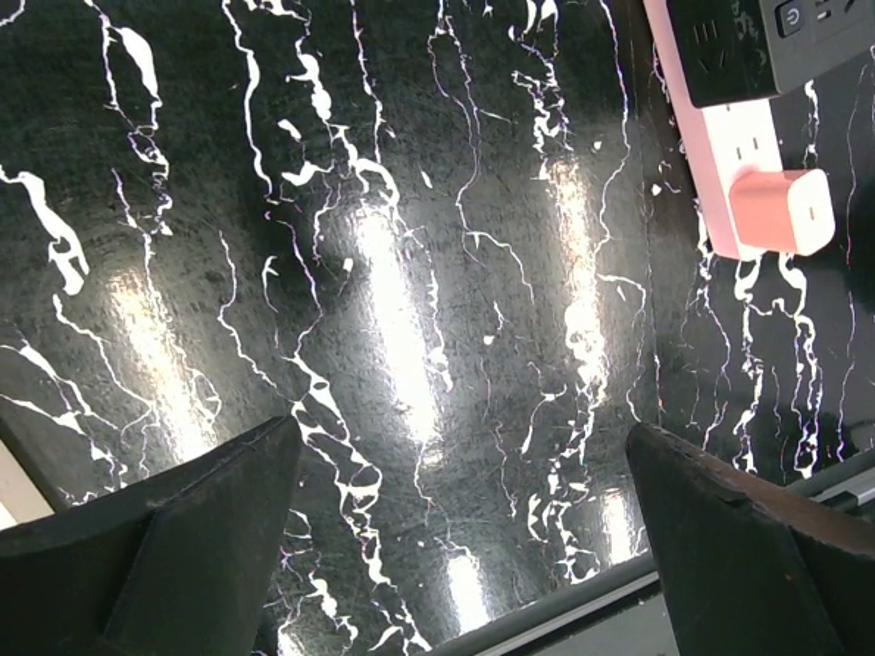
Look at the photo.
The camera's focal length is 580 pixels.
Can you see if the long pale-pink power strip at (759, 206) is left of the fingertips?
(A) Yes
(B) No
B
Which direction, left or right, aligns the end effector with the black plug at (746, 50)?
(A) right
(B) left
A
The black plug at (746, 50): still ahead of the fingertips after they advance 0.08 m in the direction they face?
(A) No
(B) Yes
B
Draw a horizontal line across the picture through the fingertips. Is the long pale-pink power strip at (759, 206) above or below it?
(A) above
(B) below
A
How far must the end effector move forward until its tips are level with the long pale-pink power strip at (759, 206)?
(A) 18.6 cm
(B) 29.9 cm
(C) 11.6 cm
A
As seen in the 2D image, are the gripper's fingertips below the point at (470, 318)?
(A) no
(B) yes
B
